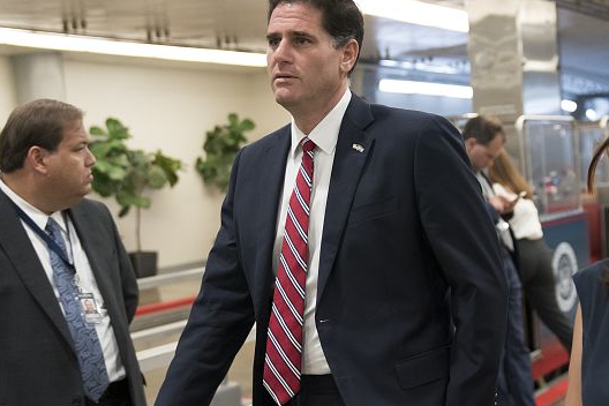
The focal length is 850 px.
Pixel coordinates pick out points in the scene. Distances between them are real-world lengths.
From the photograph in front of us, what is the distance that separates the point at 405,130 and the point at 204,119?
14388mm

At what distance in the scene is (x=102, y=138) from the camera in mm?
13589

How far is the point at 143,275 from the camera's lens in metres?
13.4

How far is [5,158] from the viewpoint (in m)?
2.51

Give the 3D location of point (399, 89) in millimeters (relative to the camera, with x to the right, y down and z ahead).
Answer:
(2027, -2415, 18145)

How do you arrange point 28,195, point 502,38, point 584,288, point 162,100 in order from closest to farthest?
point 584,288
point 28,195
point 502,38
point 162,100

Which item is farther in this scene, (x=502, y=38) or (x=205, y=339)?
(x=502, y=38)

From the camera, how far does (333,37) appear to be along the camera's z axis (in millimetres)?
2025

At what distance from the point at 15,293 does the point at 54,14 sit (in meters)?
8.12

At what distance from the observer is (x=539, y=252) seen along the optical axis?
491 cm

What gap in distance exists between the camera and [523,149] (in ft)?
21.5

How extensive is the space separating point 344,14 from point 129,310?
4.73 ft

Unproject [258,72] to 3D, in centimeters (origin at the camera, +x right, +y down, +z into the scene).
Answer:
(-90, -258, 1697)

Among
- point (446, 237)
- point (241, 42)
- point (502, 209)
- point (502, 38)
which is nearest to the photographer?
point (446, 237)

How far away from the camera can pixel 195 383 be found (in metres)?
2.11

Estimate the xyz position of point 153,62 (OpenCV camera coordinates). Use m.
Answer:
(-2.55, -2.38, 14.66)

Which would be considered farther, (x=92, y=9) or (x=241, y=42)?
(x=241, y=42)

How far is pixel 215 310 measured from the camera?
7.20ft

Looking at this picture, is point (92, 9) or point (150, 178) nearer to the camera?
point (92, 9)

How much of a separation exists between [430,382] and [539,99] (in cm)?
701

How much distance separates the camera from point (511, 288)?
4.52 m

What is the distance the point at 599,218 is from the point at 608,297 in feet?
19.8

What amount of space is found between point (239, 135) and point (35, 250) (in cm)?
1353
